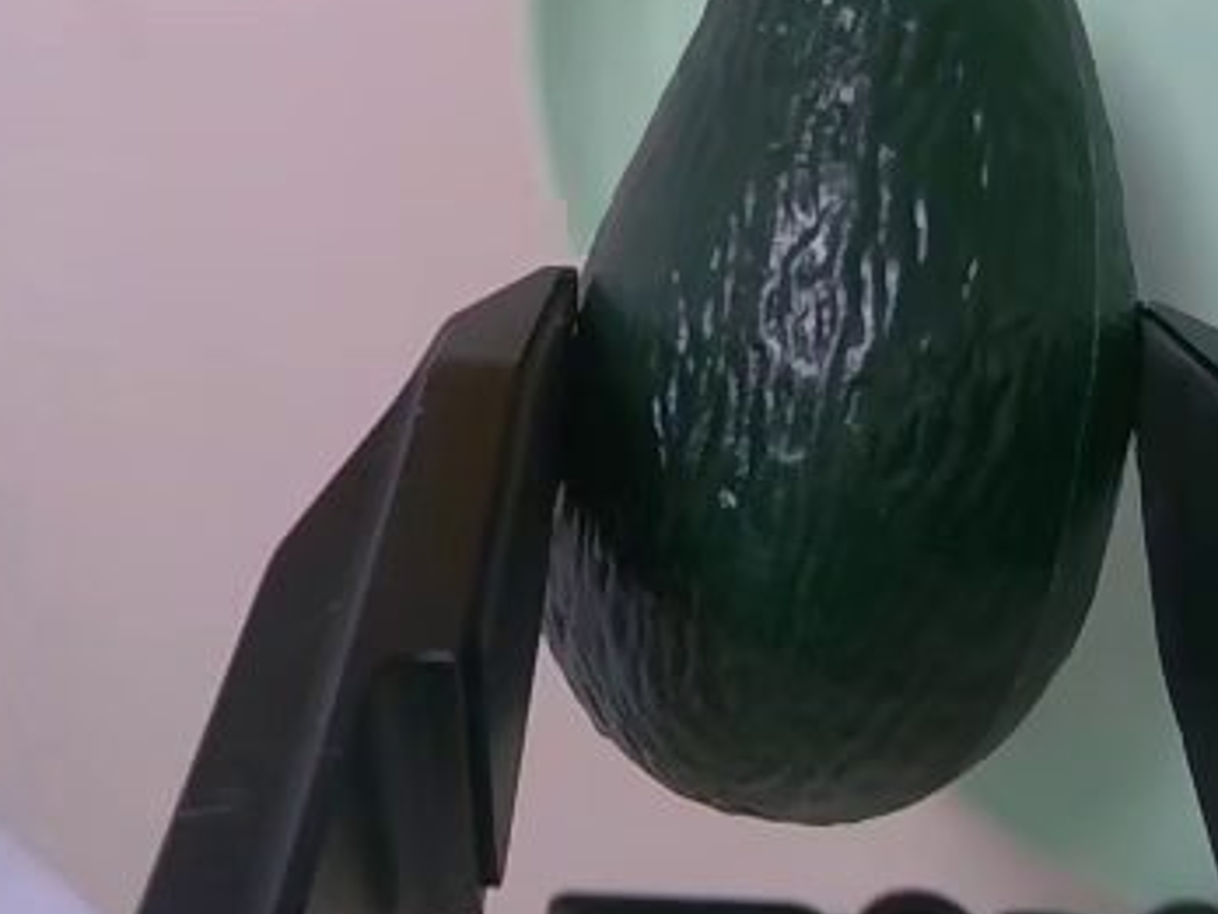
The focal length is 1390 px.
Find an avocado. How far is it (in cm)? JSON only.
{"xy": [855, 341], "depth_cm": 10.1}
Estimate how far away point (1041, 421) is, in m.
0.105
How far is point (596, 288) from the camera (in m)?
0.118
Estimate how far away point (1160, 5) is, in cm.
15.2
